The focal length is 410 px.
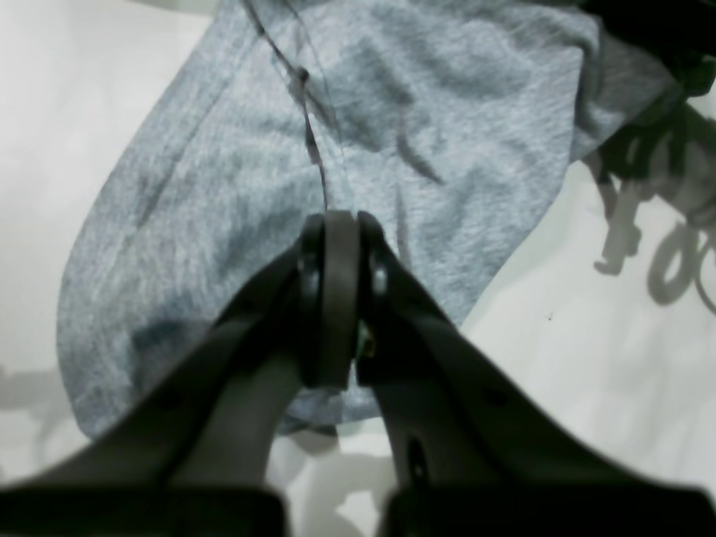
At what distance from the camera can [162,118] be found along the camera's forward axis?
15.1 centimetres

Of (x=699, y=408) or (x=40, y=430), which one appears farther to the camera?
(x=699, y=408)

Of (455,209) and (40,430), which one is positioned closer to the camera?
(40,430)

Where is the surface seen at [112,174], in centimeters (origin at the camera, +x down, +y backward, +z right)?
(-3.5, -14.4, -9.0)

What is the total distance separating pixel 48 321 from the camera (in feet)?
0.432

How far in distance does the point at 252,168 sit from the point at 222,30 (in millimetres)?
59

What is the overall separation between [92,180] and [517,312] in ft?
0.617

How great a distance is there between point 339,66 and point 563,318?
156 millimetres

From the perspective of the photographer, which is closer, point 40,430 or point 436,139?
point 40,430

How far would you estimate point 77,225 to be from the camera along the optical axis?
0.139 meters

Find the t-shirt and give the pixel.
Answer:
(265, 193)

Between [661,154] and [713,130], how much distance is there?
0.039m

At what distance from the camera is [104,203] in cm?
14.2

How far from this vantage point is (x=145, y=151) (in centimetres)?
14.7

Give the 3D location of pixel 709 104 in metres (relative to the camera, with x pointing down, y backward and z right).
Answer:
(-0.091, -0.235, 0.195)

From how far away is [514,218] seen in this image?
0.184m

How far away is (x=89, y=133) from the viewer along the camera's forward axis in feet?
0.473

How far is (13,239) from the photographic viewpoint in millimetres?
133
